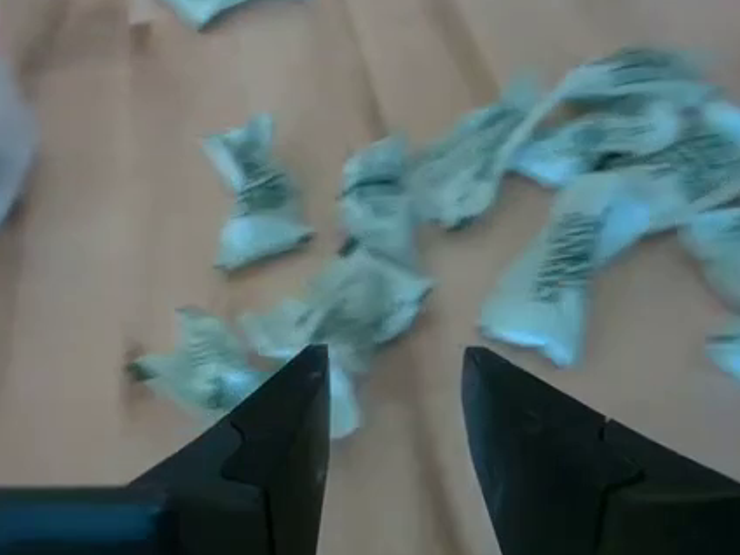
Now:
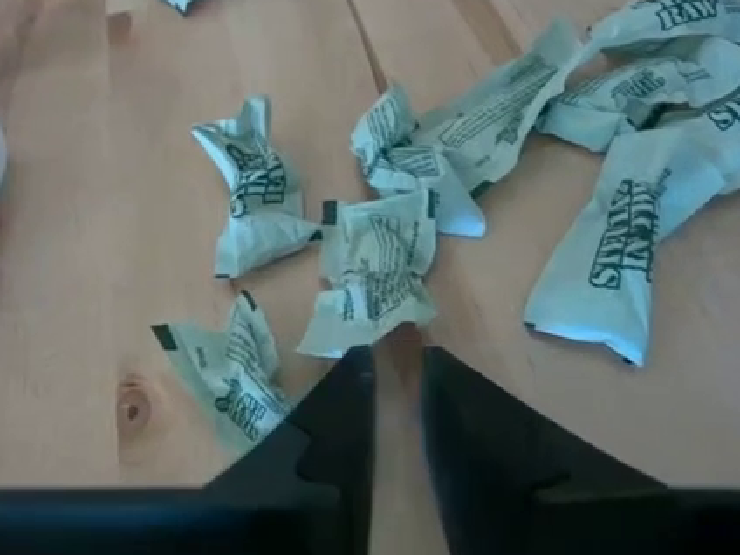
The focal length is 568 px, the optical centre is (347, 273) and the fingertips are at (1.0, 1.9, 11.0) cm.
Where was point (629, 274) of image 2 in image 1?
[567, 291]
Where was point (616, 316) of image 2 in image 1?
[553, 326]
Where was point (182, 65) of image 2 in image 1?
[197, 77]
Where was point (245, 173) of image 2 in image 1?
[249, 179]
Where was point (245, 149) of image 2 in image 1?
[250, 159]
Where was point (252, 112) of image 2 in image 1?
[258, 127]
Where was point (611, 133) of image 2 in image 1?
[567, 172]
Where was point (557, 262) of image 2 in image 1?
[509, 278]
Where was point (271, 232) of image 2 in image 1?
[268, 232]
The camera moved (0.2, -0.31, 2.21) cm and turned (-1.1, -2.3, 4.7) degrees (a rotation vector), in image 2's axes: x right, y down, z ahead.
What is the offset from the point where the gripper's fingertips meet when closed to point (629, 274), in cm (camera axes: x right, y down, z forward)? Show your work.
Same point in image 1: (567, 291)
Lens distortion: small
Corrected for the turn = (567, 291) rotated by (1.1, 2.3, -4.7) degrees = (594, 261)
Parallax in x = 594 - 629 = -35 px
Pixels from centre = 594 - 347 = 247 px
Depth = (focal length · move right - pixels from centre · move ahead) / parallax = (568 · 0.2 - 247 · 2.21) / (-35) = (113.6 - 545.87) / (-35) = -432.27 / (-35) = 12.4 cm
Right of the camera = (x - centre x) · depth / focal length = (629 - 347) · 12.4 / 568 = 6.2 cm
Down from the camera = (y - centre y) · depth / focal length = (274 - 273) · 12.4 / 568 = 0.0 cm
From the fingertips = (right, down, depth) - fingertips = (6.2, 0.0, 12.4) - (1.0, 1.9, 11.0) = (5.2, -1.9, 1.4) cm
Would closing now pinch that exact spot? no
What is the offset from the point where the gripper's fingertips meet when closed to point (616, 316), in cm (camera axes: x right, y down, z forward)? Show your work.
Same point in image 1: (553, 326)
Lens distortion: small
Corrected for the turn = (553, 326) rotated by (1.1, 2.3, -4.7) degrees = (582, 298)
Parallax in x = 582 - 616 = -34 px
Pixels from centre = 582 - 347 = 235 px
Depth = (focal length · move right - pixels from centre · move ahead) / parallax = (568 · 0.2 - 235 · 2.21) / (-34) = (113.6 - 519.35) / (-34) = -405.75 / (-34) = 11.9 cm
Right of the camera = (x - centre x) · depth / focal length = (616 - 347) · 11.9 / 568 = 5.6 cm
Down from the camera = (y - centre y) · depth / focal length = (316 - 273) · 11.9 / 568 = 0.9 cm
From the fingertips = (right, down, depth) - fingertips = (5.6, 0.9, 11.9) - (1.0, 1.9, 11.0) = (4.6, -1.0, 0.9) cm
Would closing now pinch that exact spot? maybe
